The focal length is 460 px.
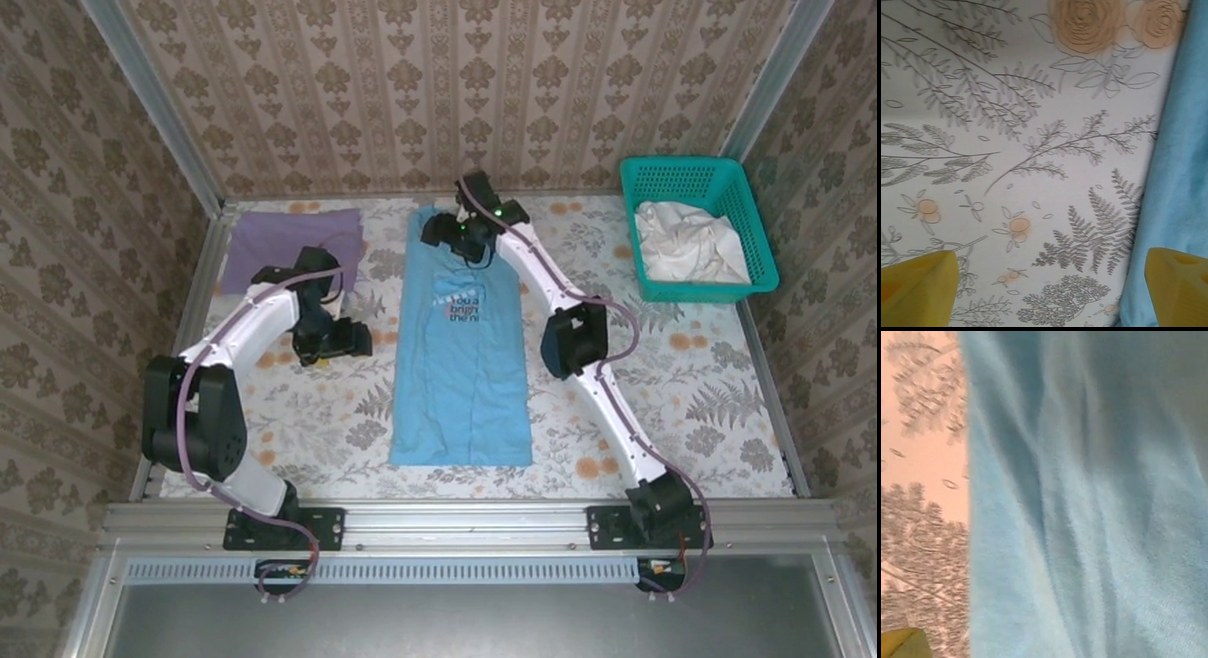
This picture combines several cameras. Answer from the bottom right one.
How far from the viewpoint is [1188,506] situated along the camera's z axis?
0.116m

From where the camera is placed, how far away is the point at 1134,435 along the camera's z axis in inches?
4.83

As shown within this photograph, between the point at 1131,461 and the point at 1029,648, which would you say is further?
the point at 1029,648

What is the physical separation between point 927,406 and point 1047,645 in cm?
10.2

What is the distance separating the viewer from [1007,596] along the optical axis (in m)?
0.165

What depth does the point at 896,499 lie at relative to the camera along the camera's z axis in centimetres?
20.7

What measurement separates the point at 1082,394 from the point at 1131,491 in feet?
0.104

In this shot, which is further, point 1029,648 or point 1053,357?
point 1029,648

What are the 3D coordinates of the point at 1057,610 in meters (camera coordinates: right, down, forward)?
(0.004, 0.036, 0.145)

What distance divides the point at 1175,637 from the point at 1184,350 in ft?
0.243

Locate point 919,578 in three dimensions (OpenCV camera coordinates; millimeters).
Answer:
(-52, 35, 201)

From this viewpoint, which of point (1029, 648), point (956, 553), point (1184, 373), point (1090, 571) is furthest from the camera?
point (956, 553)

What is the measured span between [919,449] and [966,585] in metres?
0.058

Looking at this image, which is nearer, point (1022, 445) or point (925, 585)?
point (1022, 445)

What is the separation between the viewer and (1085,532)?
5.32 inches

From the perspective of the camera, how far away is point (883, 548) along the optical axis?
0.712 ft

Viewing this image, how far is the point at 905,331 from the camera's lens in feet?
0.631

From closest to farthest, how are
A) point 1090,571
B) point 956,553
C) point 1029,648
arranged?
point 1090,571 < point 1029,648 < point 956,553

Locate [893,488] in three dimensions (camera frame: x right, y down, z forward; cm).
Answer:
(-6.5, -0.3, 20.8)

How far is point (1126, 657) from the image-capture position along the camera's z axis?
0.128 meters

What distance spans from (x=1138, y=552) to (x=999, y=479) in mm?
58

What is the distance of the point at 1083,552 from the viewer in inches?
5.36
